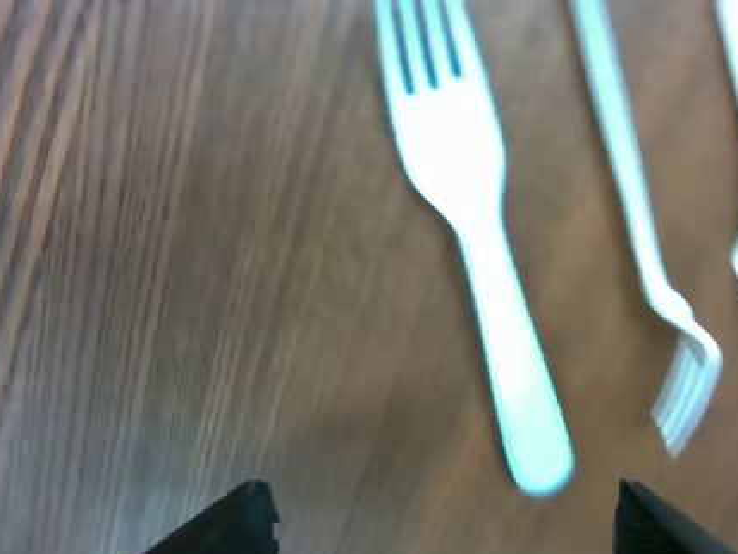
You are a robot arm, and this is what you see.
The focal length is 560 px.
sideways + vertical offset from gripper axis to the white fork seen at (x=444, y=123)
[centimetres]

Left 0.1 cm, up 5.3 cm

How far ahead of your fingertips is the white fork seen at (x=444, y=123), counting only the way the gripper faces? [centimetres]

7.5 cm

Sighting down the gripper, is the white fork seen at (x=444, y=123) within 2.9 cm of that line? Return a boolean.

False

